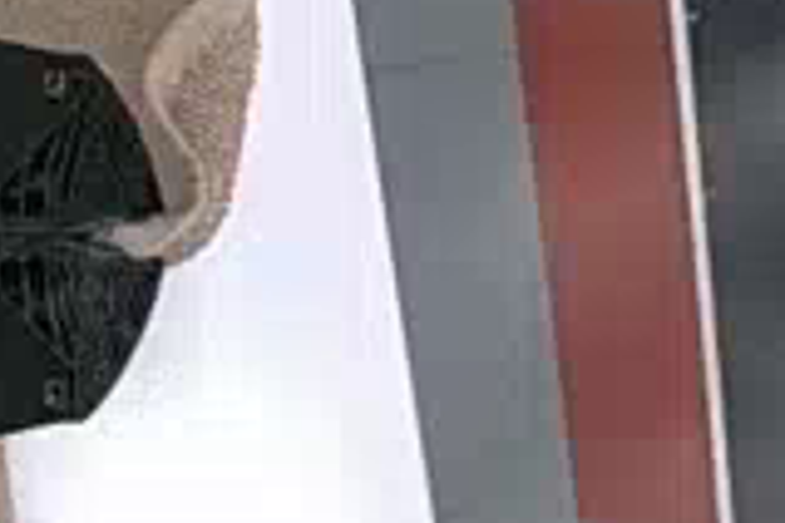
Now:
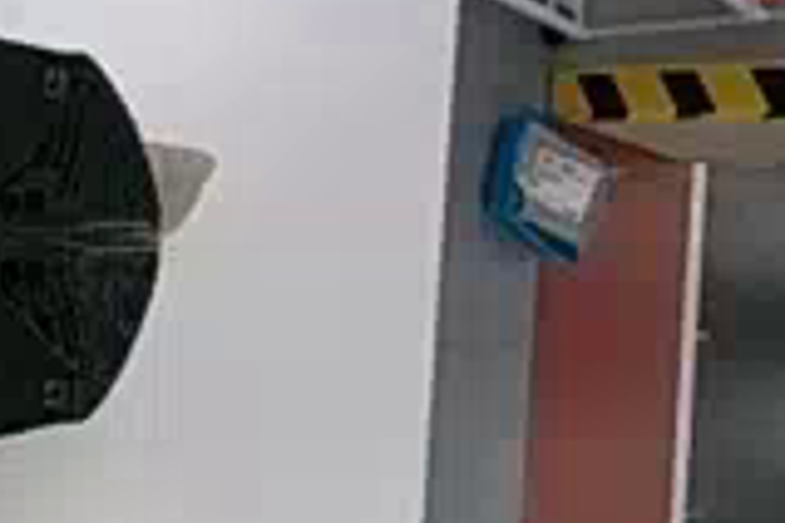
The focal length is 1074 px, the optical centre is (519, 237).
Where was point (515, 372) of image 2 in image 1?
[506, 80]
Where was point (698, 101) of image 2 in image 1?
out of view
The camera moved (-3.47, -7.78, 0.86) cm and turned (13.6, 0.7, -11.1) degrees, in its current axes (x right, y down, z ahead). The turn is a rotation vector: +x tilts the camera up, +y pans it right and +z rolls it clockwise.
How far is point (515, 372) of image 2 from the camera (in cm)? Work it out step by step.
Match in image 1: (506, 80)
Lens distortion: small
Without the rotation = (506, 80) rotated by (-13.6, -0.7, 11.1) degrees = (499, 334)
Shift in y = 334 - 372 = -38 px
Pixels from centre = 334 - 237 = 97 px
Depth = (focal length · move down - pixels from centre · move ahead) / shift = (1074 · (-7.78) - 97 · 0.86) / (-38) = (-8355.72 - 83.42) / (-38) = -8439.14 / (-38) = 222.1 cm
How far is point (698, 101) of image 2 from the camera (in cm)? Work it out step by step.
Match in image 1: out of view, so can't triangulate
Estimated depth ≈ 211.9 cm
